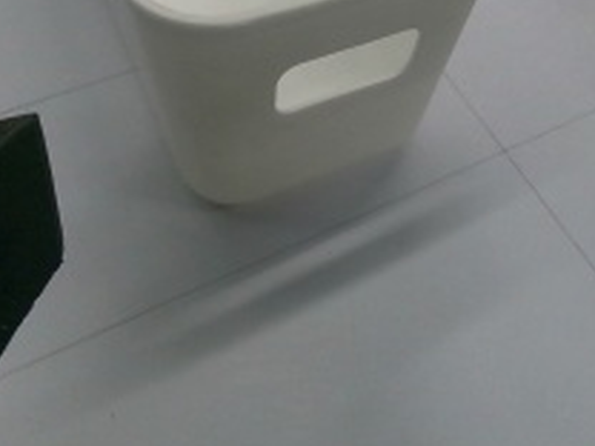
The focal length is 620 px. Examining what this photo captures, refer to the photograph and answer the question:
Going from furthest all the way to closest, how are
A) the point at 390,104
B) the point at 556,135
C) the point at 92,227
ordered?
1. the point at 556,135
2. the point at 92,227
3. the point at 390,104

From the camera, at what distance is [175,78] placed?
0.145 meters

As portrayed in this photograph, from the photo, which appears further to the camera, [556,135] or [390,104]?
[556,135]

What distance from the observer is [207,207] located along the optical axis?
211 mm

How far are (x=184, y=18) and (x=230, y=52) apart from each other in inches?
0.54

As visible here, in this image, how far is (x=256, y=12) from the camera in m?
0.126

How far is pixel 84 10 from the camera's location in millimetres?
249

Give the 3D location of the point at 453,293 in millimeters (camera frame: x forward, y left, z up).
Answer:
(201, -50, -23)

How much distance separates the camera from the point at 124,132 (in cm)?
22.3

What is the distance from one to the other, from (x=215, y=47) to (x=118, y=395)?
0.351 ft

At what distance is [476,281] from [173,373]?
0.099 metres

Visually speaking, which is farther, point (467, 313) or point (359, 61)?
point (359, 61)

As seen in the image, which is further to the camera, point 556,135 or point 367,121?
point 556,135

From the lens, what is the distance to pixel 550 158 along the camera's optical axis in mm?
225

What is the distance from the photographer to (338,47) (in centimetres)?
14.6

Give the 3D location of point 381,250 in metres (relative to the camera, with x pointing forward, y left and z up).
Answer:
(0.207, -0.028, -0.009)

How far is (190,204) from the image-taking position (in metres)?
0.212

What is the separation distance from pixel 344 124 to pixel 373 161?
4.0cm

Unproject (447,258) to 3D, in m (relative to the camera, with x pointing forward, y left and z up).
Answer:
(0.206, -0.050, -0.012)

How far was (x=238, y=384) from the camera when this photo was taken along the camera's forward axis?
0.186 m

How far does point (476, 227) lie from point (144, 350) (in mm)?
115

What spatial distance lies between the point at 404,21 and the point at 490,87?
0.340 feet

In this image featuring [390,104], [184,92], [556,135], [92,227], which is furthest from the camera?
[556,135]
